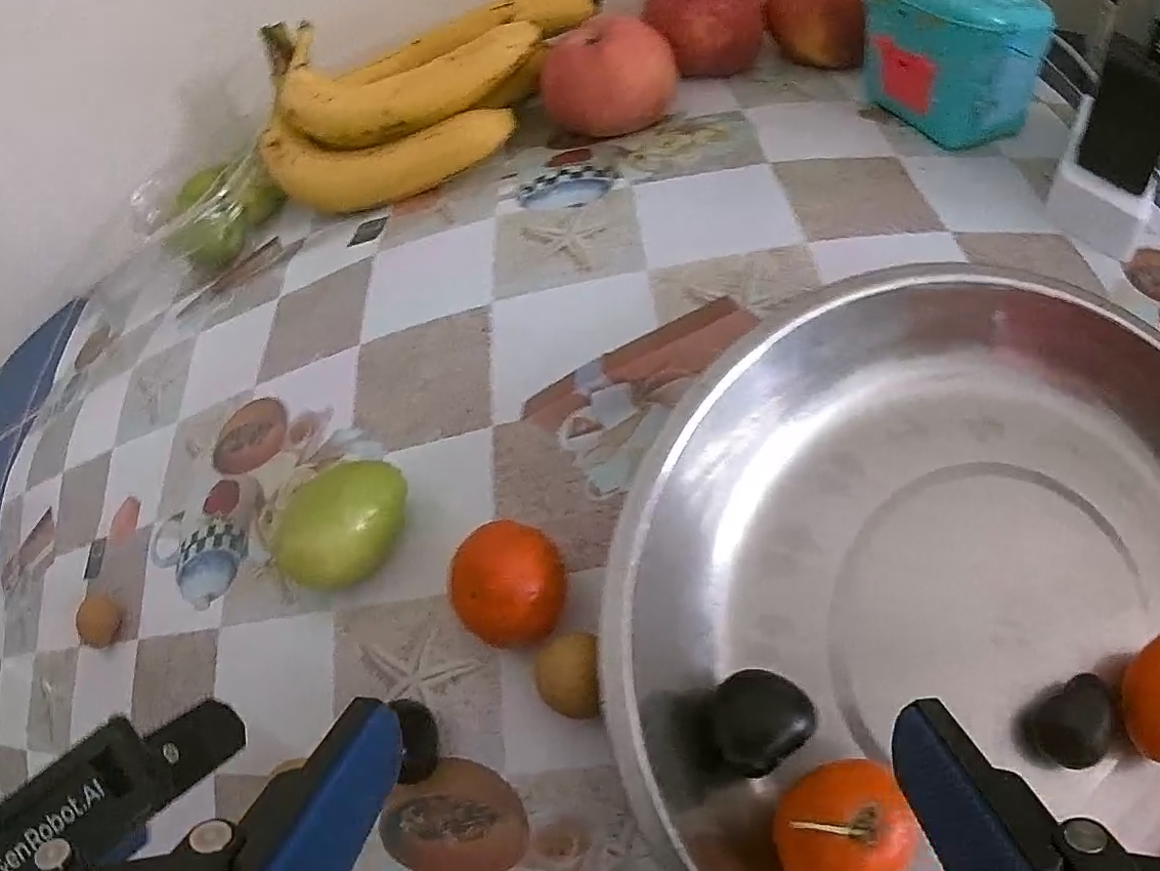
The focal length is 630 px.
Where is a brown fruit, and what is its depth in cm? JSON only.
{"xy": [569, 673], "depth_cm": 16.6}
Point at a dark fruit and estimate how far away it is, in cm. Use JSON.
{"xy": [416, 739], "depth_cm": 17.2}
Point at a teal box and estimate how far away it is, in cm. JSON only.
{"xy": [951, 51], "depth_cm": 19.9}
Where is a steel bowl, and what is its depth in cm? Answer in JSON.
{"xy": [645, 544], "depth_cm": 16.8}
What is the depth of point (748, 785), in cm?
16.2
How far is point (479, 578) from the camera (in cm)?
17.3
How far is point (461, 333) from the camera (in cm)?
24.9
